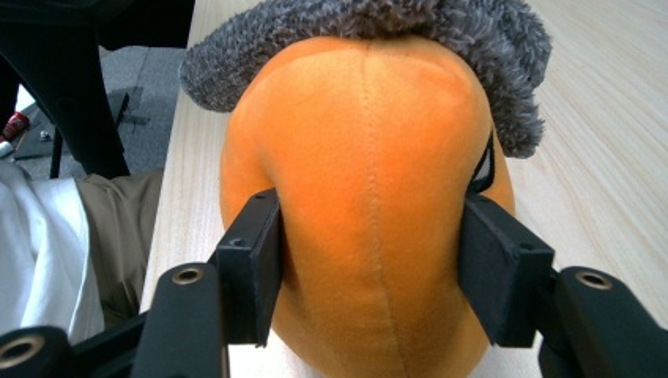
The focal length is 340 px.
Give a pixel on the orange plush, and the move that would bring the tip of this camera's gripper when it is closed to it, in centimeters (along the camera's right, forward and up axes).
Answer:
(366, 205), offset (-0.2, -3.6, 0.3)

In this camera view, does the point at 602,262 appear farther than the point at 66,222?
No

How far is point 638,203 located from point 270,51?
24.5 cm

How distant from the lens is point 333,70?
0.079 meters

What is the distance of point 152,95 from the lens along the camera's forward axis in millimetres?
1359

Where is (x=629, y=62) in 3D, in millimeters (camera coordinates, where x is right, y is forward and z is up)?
(272, 313, 117)

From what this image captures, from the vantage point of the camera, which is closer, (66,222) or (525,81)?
(525,81)

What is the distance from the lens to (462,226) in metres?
0.087

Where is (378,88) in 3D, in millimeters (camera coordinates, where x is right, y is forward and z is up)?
(10, 76, 22)

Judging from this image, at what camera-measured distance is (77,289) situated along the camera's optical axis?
260 millimetres

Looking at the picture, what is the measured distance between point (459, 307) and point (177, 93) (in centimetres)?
149.4

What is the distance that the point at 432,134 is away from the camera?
0.075 m

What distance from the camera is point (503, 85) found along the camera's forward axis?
0.118 metres

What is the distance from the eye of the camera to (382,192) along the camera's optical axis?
7.6 centimetres

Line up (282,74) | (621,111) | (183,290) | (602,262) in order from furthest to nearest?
(621,111) → (602,262) → (282,74) → (183,290)

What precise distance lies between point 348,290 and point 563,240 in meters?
0.178

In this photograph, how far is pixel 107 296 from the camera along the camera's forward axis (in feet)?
0.948

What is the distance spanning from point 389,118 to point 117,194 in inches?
13.03
